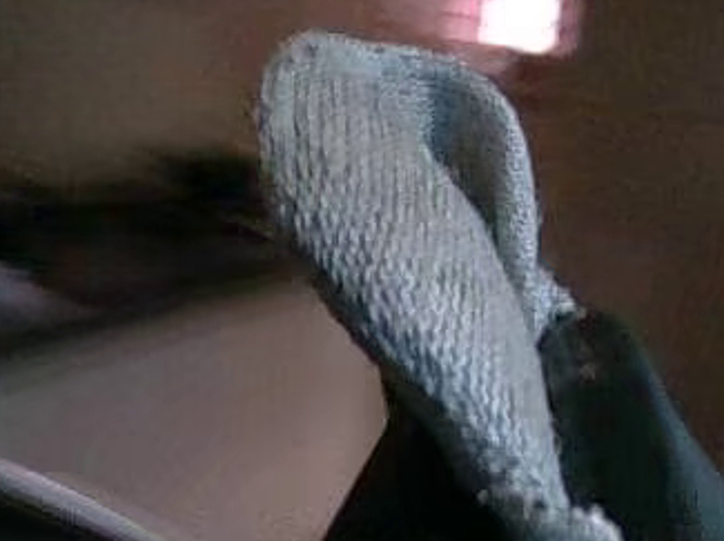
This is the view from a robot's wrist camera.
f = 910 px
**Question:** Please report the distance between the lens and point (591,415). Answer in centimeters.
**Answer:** 6.7 centimeters.

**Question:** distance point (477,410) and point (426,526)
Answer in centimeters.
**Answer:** 0.9 centimeters.

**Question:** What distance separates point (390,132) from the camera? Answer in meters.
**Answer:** 0.072 meters.

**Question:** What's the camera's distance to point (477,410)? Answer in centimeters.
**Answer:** 6.0 centimeters.

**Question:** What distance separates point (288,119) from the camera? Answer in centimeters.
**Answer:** 7.1 centimeters.

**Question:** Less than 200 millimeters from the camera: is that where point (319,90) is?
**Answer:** Yep.

